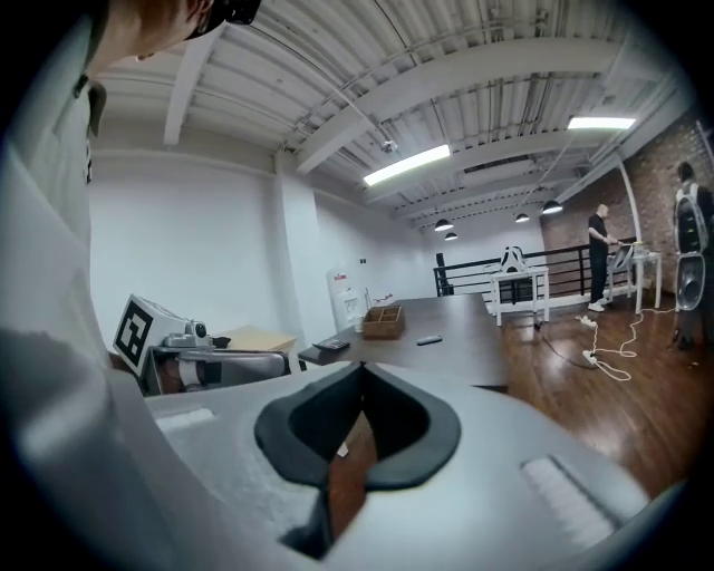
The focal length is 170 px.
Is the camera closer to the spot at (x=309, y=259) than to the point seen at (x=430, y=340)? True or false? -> False.
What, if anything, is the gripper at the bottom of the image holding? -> Nothing.
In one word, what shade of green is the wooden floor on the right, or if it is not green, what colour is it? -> Brown.
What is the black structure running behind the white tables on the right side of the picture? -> It is a black railing with horizontal bars.
